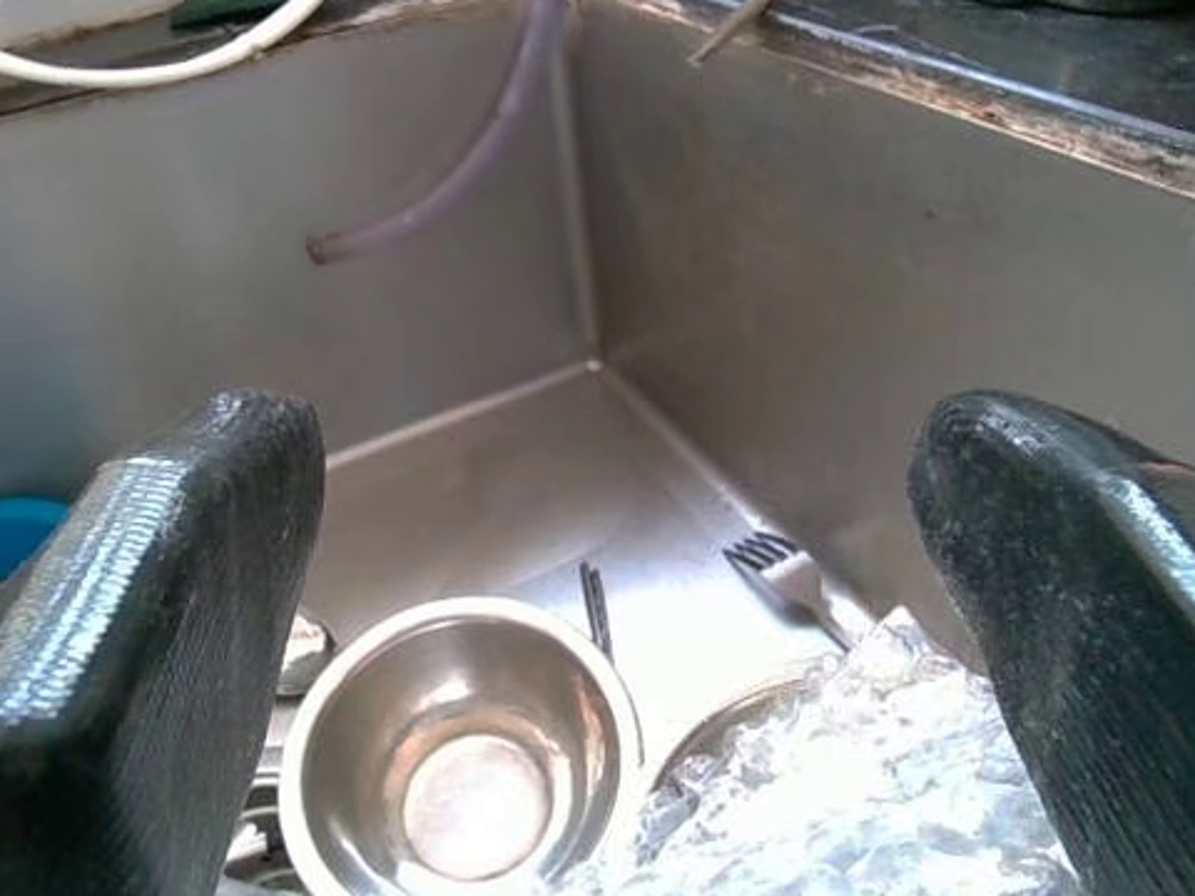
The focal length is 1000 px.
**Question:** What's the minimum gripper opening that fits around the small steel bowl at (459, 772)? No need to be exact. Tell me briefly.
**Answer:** Approximately 13 cm.

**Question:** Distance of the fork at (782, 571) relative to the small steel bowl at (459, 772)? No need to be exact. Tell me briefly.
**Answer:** About 16 cm, straight-line.

